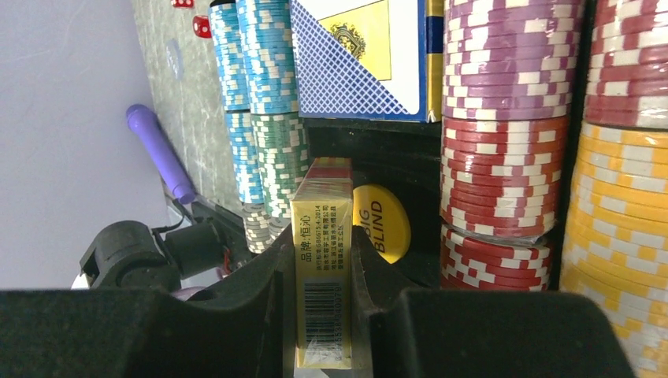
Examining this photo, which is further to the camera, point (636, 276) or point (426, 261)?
point (426, 261)

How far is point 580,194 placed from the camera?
93 millimetres

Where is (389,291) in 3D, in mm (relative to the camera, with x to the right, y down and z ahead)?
(11, 23, 76)

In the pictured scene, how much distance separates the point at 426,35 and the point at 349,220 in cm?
7.4

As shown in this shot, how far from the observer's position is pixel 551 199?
0.107m

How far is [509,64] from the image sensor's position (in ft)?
0.311

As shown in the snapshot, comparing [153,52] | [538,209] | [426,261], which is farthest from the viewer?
[153,52]

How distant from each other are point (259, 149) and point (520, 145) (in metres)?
0.158

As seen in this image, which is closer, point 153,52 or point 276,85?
point 276,85

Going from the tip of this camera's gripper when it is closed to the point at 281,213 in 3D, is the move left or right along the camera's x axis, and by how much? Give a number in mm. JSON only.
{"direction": "left", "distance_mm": 33}

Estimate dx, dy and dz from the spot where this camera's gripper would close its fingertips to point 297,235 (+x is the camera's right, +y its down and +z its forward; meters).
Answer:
(-0.008, -0.003, -0.037)

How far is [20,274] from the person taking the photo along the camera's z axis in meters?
0.558

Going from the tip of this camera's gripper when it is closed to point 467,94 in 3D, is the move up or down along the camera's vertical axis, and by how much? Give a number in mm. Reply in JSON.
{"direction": "up", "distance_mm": 47}

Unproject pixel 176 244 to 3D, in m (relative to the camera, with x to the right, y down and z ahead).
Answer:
(-0.194, 0.068, 0.405)

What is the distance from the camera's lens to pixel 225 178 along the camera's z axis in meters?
0.413

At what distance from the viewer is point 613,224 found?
84 mm

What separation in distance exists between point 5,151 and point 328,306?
2.155 ft

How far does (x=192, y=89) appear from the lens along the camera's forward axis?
425 mm

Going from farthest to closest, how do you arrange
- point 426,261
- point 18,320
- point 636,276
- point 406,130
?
point 426,261, point 406,130, point 636,276, point 18,320

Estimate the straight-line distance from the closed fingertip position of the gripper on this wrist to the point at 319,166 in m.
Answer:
0.039

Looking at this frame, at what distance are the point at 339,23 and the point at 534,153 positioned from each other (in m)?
0.104

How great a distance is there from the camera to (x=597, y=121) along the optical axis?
85 millimetres

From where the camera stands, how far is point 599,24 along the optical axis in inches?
3.25

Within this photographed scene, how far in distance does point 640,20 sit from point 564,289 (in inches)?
2.90

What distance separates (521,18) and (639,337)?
87 millimetres

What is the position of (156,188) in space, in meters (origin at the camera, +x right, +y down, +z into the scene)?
(-0.361, 0.002, 0.667)

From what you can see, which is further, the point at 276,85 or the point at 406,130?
the point at 276,85
